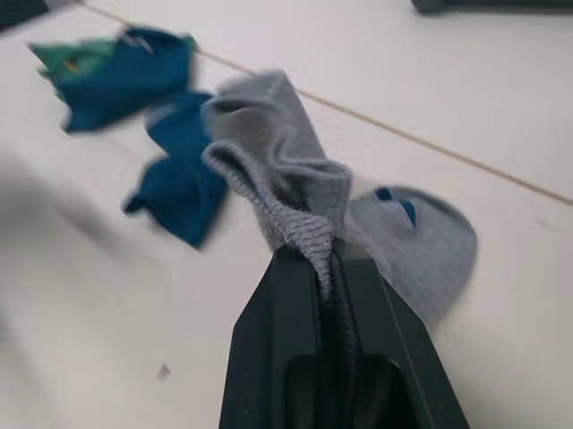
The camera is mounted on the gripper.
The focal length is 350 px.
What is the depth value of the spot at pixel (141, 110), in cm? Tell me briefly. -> Maybe 35.2 centimeters.
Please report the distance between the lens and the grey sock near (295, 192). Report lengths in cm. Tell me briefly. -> Around 10.3 centimeters.
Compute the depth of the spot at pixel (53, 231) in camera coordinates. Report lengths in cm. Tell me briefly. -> Roughly 26.5 centimeters from the viewpoint.
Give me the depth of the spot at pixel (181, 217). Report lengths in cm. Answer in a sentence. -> Its depth is about 23.5 centimeters.
